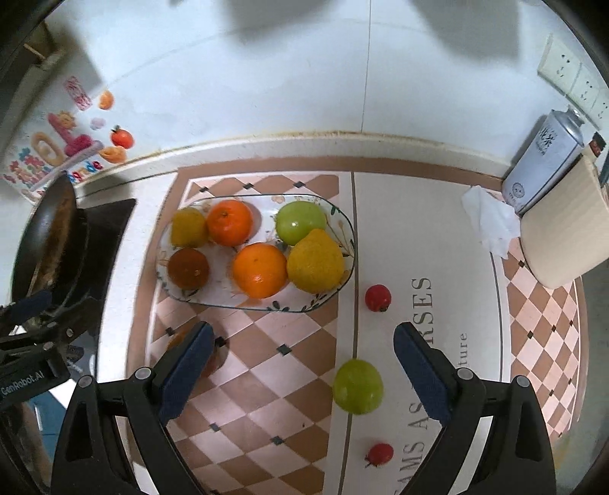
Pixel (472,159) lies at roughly 31.6cm from the camera.
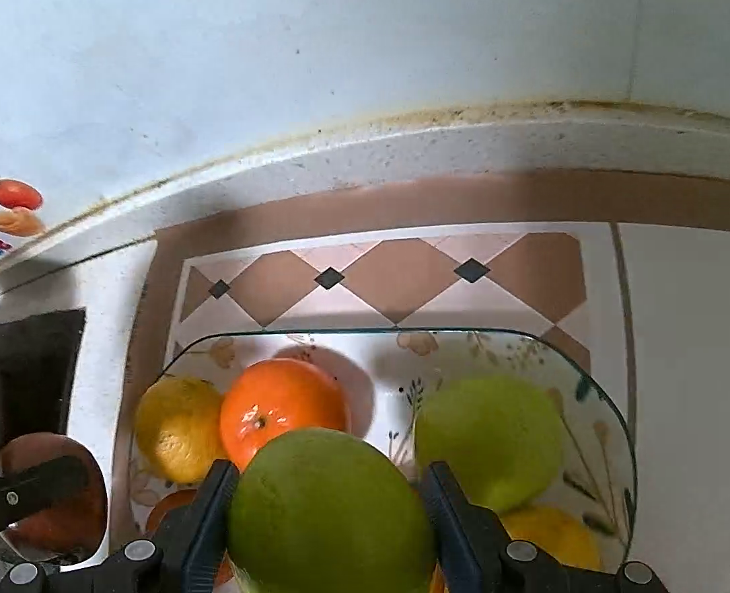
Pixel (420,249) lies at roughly 23.1cm from the camera.
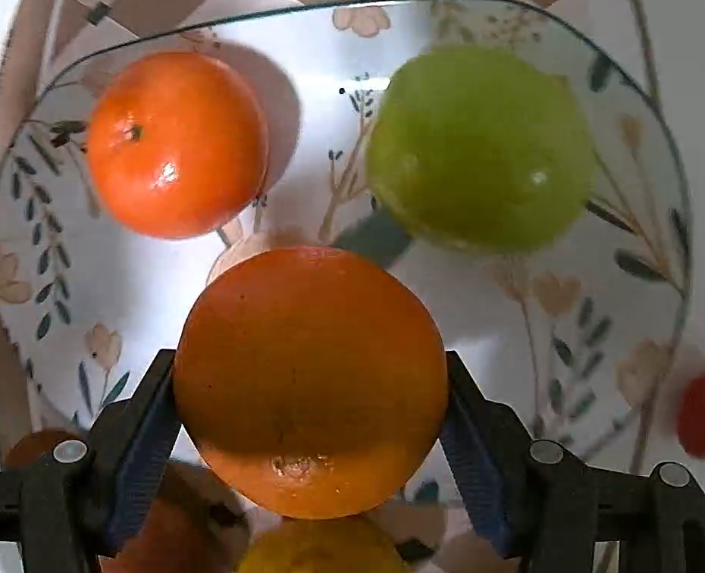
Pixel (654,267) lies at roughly 12.0cm from the camera.
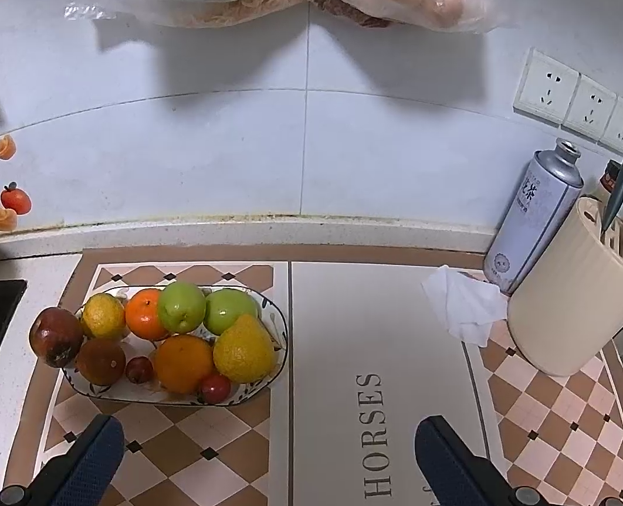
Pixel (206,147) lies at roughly 42.3cm from the camera.
